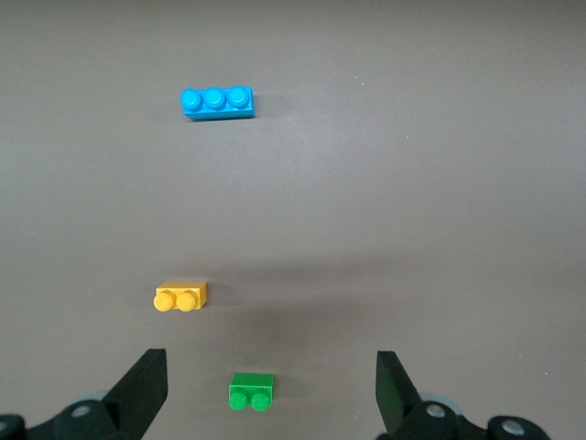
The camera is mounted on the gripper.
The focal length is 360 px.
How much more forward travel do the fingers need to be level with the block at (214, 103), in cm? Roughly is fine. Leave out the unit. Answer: 32
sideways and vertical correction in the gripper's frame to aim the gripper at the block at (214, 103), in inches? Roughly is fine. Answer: 4 to the left; 8 up
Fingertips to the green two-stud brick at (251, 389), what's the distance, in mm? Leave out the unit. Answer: 397
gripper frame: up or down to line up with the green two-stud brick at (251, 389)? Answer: down
